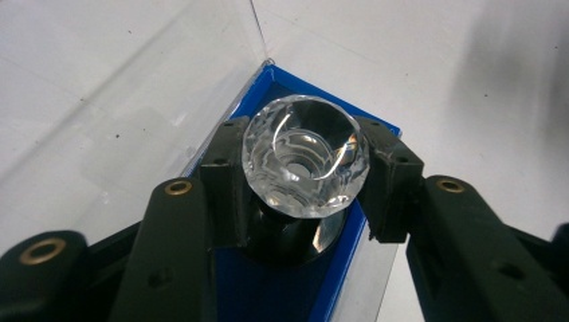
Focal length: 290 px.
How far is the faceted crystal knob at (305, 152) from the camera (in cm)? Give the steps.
Actual size ≈ 4.1 cm
Edges: (305, 95), (305, 218)
Size in pixels = 218 - 95 = 123 px
Distance = focal length * actual size / size in pixels = 290 * 4.1 / 123 = 9.7 cm
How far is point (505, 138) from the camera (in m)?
0.187
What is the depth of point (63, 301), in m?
0.051
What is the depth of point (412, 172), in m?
0.079
